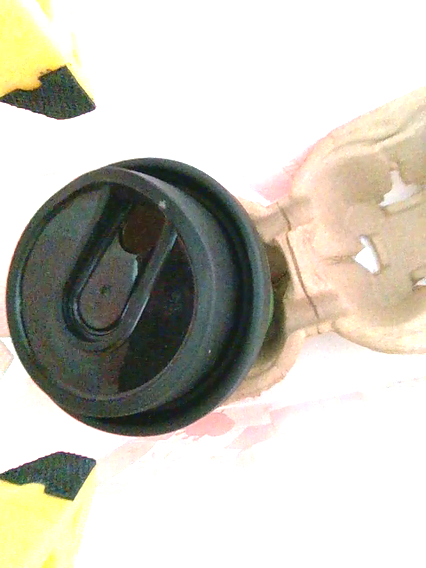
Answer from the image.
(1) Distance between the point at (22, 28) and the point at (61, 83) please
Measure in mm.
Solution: 16 mm
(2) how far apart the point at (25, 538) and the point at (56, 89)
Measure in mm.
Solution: 95 mm
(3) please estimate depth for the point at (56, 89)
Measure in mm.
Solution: 82 mm
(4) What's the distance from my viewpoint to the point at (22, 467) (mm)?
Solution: 88 mm
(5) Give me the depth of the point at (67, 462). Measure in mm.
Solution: 90 mm
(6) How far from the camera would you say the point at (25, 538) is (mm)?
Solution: 64 mm
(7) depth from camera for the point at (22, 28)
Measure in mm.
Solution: 64 mm
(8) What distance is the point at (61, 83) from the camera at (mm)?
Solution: 80 mm
